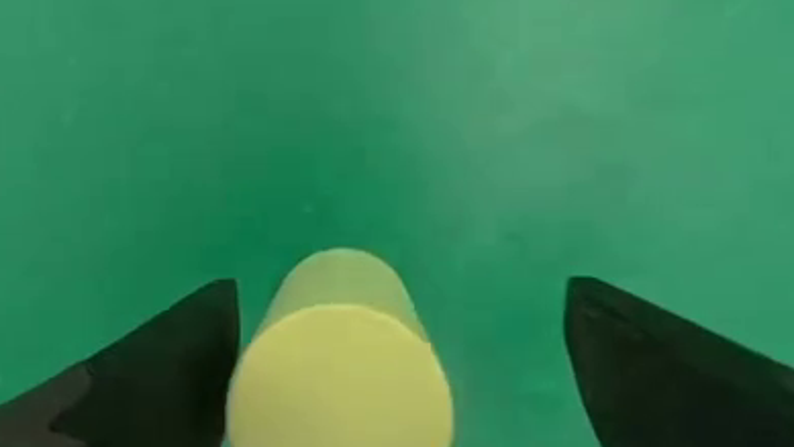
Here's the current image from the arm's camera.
Where in the image do you see a yellow cylinder block, and how far from the camera (in cm)? If it isn't there, say "n/a". x=337, y=388, 8.0 cm
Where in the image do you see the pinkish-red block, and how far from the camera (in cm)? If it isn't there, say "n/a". n/a
